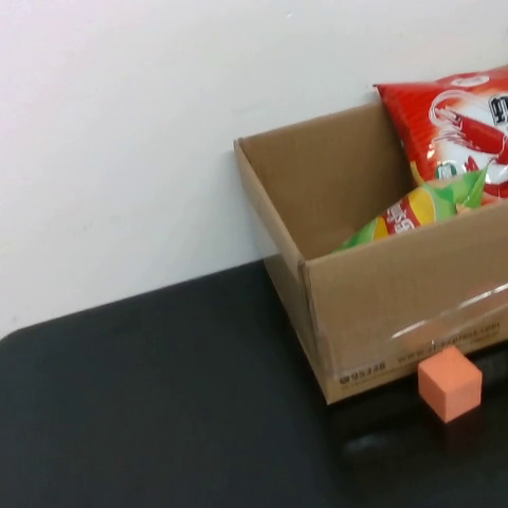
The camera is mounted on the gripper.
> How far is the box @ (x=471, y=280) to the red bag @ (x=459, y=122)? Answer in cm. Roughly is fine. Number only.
18
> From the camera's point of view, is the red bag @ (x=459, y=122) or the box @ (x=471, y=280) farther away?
red bag
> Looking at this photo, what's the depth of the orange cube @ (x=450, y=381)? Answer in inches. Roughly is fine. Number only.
20
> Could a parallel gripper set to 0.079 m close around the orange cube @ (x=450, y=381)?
Yep
